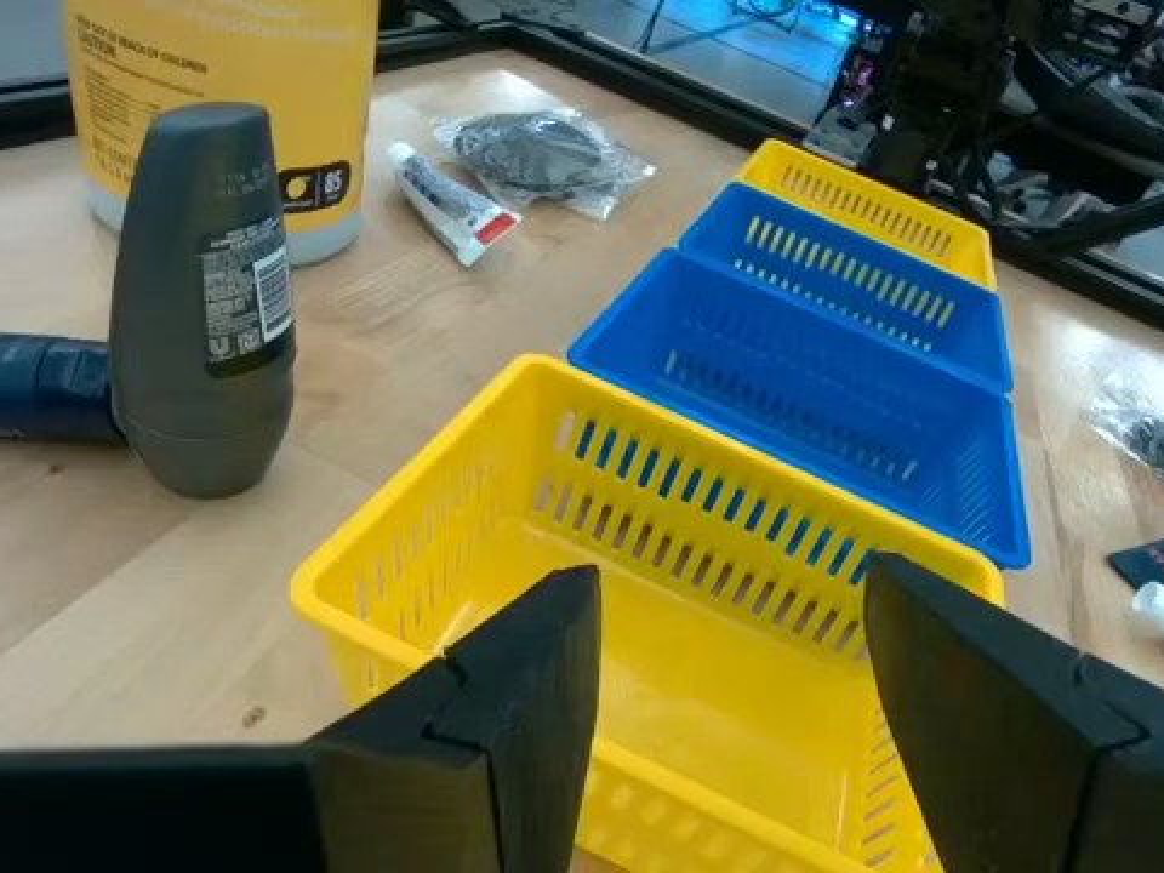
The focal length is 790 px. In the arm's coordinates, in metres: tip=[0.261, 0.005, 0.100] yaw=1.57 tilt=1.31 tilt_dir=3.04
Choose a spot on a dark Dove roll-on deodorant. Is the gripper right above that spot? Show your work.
Dark Dove roll-on deodorant: pixel (200, 294)
Going straight down, the gripper lands at: (621, 773)
Error right in the image ≈ -0.111 m
Error up in the image ≈ 0.092 m
Image right, in the arm's axes = (cos(yaw), sin(yaw)) = (cos(1.57), sin(1.57)) = (0.001, 1.000)
Image up, in the arm's axes = (-sin(yaw), cos(yaw)) = (-1.000, 0.001)
Move = error right × image right + error up × image up = -0.111 × (0.001, 1.000) + 0.092 × (-1.000, 0.001) = (-0.092, -0.111) m
Target = tip + move = (0.261, 0.005) + (-0.092, -0.111) = (0.169, -0.106) m
Distance to move = √((-0.092)² + (-0.111)²) = 0.144 m
Lined up (within 0.02 m)? 0.144 ≥ 0.02, so no
